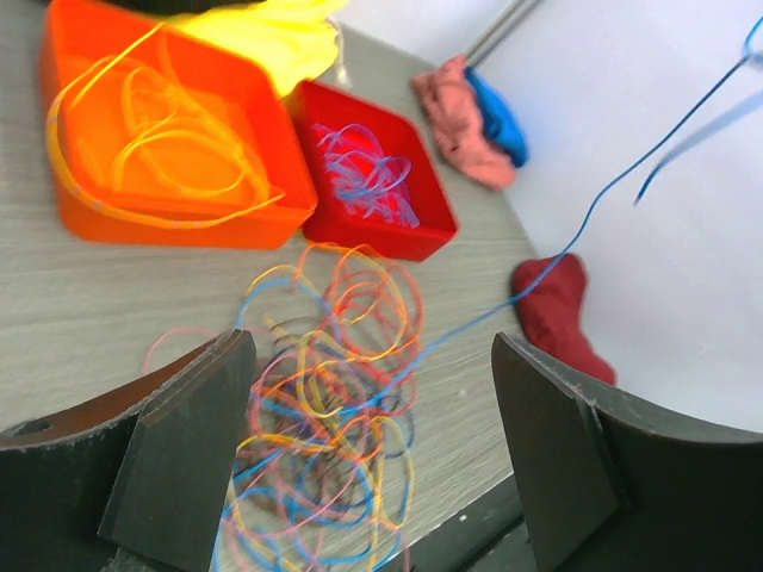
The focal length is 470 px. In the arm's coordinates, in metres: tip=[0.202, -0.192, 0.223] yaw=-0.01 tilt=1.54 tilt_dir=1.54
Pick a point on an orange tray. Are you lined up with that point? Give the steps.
Orange tray: pixel (86, 30)
Where the gripper would land if lowered vertically: (161, 488)
Offset right in the picture ≈ -0.158 m
Offset up in the picture ≈ 0.314 m
Picture right, in the arm's axes = (cos(yaw), sin(yaw)) = (cos(-0.01), sin(-0.01)) = (1.000, -0.010)
Picture up, in the arm's axes = (-sin(yaw), cos(yaw)) = (0.010, 1.000)
Move = offset right × picture right + offset up × picture up = -0.158 × (1.000, -0.010) + 0.314 × (0.010, 1.000) = (-0.155, 0.316) m
New position = tip + move = (0.202, -0.192) + (-0.155, 0.316) = (0.047, 0.124) m
Length of the move = √((-0.155)² + 0.316²) = 0.352 m
Lined up (within 0.02 m)? 0.352 ≥ 0.02, so no
